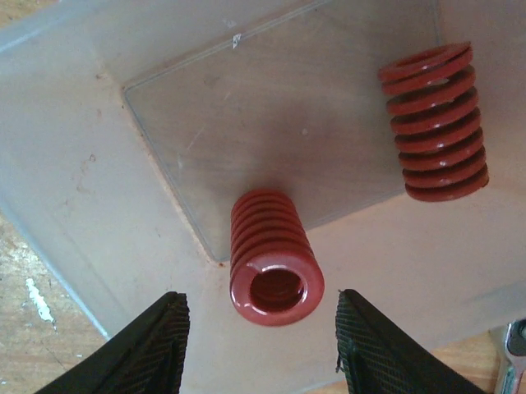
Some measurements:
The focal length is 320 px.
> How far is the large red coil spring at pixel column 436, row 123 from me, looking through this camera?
The large red coil spring at pixel column 436, row 123 sits about 10.7 centimetres away.
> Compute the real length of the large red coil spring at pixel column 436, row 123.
Approximately 5.5 centimetres.
